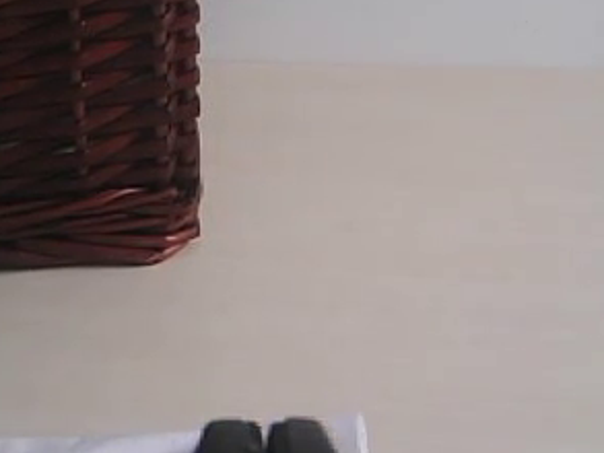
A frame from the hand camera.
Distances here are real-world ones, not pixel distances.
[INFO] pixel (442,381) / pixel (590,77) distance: 0.325 m.
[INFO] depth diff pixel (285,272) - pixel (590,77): -0.191 m.
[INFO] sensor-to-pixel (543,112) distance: 0.626 m.
